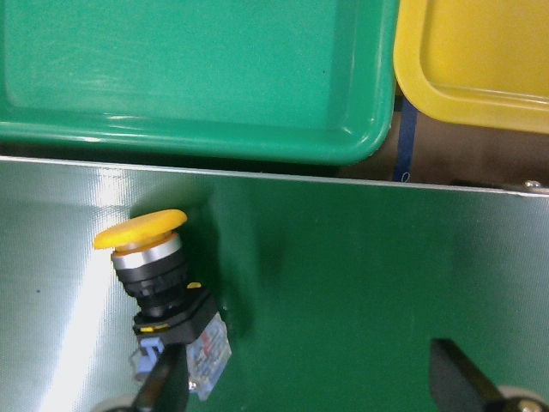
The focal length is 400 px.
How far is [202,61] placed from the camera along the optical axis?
0.790 feet

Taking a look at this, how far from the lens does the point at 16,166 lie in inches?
7.12

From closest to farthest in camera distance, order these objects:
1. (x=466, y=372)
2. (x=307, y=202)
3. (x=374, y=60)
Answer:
(x=466, y=372)
(x=307, y=202)
(x=374, y=60)

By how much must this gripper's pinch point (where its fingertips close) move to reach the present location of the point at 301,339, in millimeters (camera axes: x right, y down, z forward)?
(1, 7, 33)

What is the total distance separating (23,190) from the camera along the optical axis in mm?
182

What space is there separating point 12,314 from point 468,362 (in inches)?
7.82

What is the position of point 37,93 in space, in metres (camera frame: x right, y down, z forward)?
(-0.145, -0.069, 0.242)

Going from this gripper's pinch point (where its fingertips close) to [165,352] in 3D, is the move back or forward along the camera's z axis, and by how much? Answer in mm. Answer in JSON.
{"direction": "back", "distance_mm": 24}

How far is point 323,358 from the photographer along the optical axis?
0.640 feet

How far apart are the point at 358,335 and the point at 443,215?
0.231 feet

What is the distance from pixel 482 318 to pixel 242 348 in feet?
0.387

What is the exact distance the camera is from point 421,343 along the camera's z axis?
19.5 cm

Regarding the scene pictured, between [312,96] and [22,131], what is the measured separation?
167mm

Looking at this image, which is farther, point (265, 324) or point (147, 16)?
point (147, 16)

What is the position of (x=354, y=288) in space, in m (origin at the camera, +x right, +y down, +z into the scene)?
(0.037, 0.040, 0.191)

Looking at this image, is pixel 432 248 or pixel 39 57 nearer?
pixel 432 248

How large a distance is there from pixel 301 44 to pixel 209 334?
0.568 ft

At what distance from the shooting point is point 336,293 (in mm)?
191

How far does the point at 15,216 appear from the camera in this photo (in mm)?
184

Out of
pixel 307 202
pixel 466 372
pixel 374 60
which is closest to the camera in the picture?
pixel 466 372

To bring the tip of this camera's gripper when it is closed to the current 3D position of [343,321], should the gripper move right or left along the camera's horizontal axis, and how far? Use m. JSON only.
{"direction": "right", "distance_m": 0.021}

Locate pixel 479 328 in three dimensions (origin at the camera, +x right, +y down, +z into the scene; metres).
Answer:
(0.099, 0.060, 0.194)

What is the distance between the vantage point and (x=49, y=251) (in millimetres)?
187

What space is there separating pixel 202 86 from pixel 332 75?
0.262ft

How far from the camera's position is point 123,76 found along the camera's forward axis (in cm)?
24.1

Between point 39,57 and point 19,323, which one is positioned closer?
point 19,323

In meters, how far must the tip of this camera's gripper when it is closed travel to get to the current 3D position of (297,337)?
0.034
